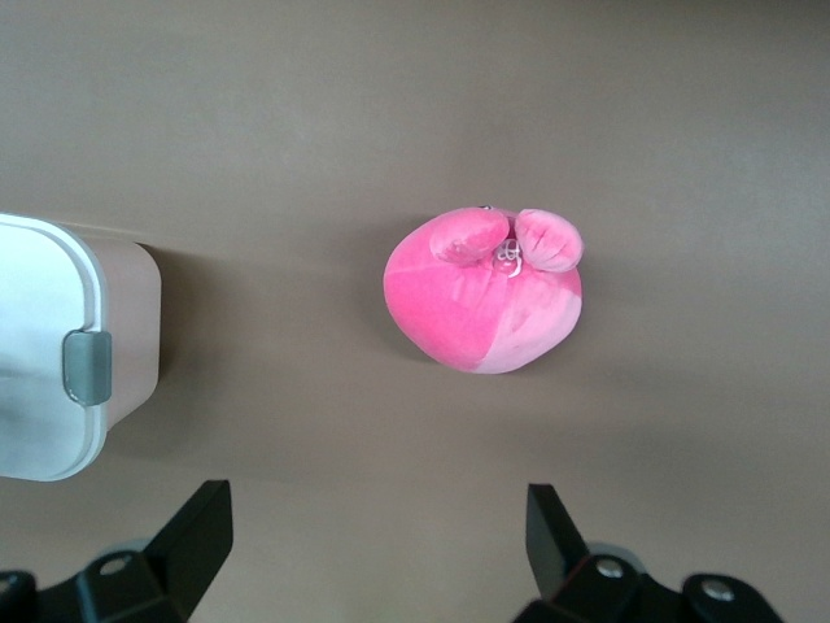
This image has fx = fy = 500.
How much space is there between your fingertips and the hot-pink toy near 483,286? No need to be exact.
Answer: About 26 cm.
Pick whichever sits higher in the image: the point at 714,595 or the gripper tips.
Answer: The gripper tips.
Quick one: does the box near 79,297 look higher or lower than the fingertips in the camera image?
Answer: Higher.
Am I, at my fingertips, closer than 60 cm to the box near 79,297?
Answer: Yes.
